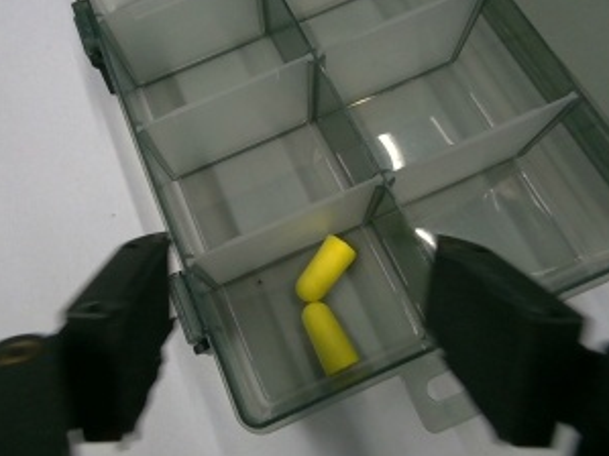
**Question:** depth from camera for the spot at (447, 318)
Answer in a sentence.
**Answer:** That's 3.6 inches.

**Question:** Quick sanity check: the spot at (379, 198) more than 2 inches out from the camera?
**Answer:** yes

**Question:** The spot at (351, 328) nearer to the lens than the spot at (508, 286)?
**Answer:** no

